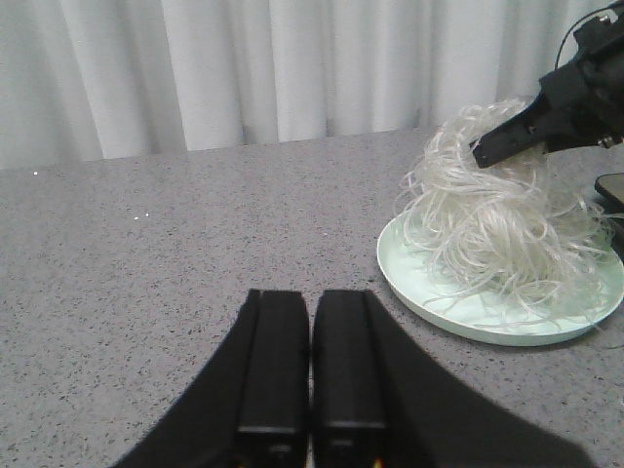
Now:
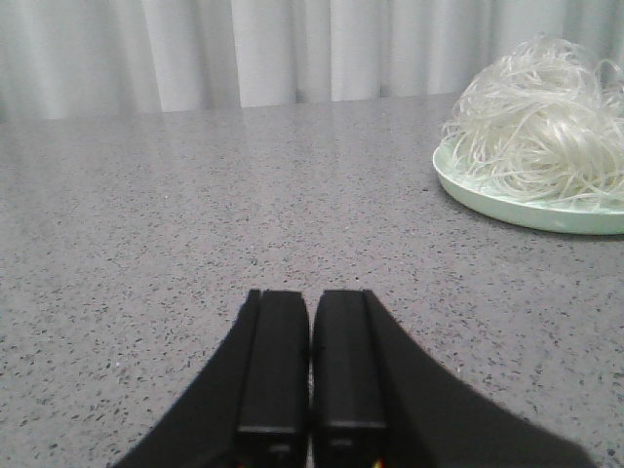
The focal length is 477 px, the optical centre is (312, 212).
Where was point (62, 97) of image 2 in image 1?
out of view
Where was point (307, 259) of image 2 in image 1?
hidden
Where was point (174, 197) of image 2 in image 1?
[126, 295]
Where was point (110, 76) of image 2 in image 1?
[44, 121]
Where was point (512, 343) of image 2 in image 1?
out of view
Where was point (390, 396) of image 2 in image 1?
on the gripper
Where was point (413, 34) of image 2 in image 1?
[357, 71]
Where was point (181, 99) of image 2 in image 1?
[124, 144]
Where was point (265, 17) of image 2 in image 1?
[207, 60]
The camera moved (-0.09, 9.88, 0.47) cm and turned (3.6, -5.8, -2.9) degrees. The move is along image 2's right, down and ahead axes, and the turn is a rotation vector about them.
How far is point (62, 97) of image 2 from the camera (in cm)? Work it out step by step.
Same point in image 1: out of view, so can't triangulate
Depth ≈ 68.9 cm
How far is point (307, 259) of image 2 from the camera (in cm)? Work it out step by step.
Same point in image 1: hidden, so can't triangulate
Depth ≈ 29.2 cm
